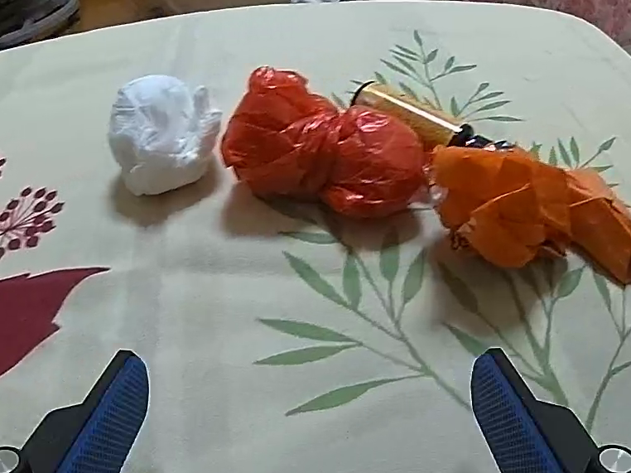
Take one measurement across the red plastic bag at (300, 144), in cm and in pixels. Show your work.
Physical size ≈ 7.0 cm
Endpoints: (232, 113), (413, 197)
Apparent size = √((413 - 232)² + (197 - 113)²) = 200 px
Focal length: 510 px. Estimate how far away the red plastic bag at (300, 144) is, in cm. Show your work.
Depth = focal length · physical size / apparent size = 510 · 7.0 / 200 = 17.9 cm
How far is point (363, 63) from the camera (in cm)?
28.3
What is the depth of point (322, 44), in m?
0.301
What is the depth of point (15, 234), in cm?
18.7
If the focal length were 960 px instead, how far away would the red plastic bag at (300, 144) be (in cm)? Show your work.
Depth = focal length · physical size / apparent size = 960 · 7.0 / 200 = 33.6 cm
